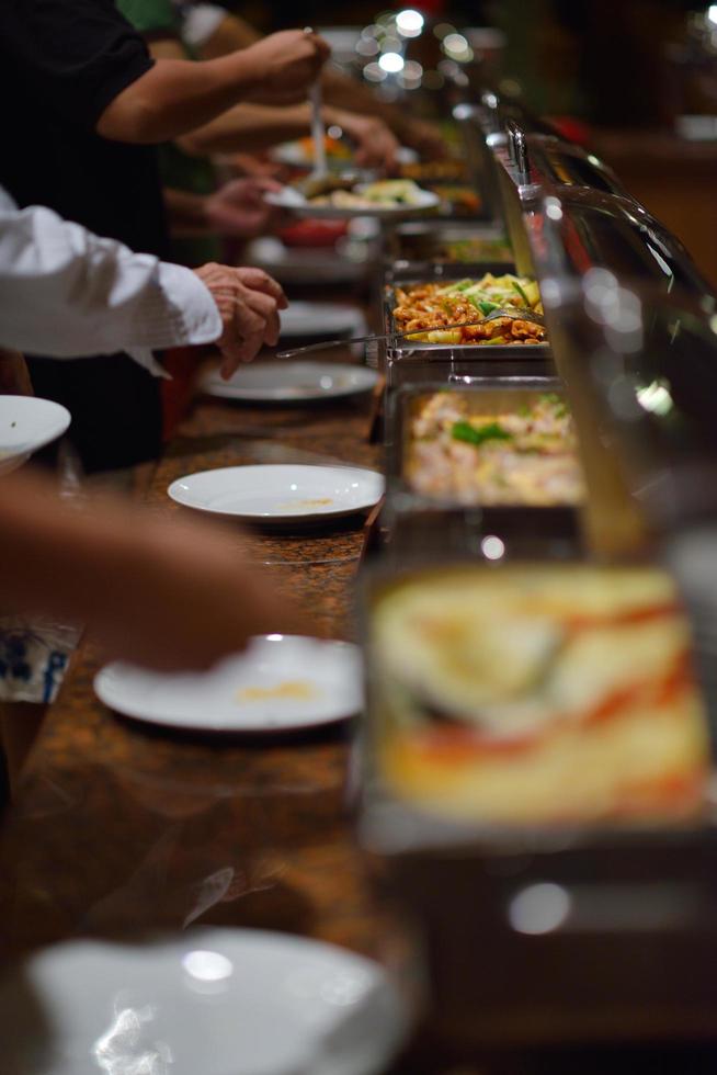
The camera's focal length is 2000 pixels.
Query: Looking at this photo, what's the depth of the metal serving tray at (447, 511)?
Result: Approximately 2.86 m
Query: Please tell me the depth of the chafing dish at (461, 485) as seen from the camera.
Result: Approximately 3.02 m
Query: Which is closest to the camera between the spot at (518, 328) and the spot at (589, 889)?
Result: The spot at (589, 889)
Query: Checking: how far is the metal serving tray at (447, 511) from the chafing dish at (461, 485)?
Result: Approximately 0.17 m
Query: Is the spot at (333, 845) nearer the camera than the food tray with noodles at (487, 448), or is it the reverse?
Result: The spot at (333, 845)
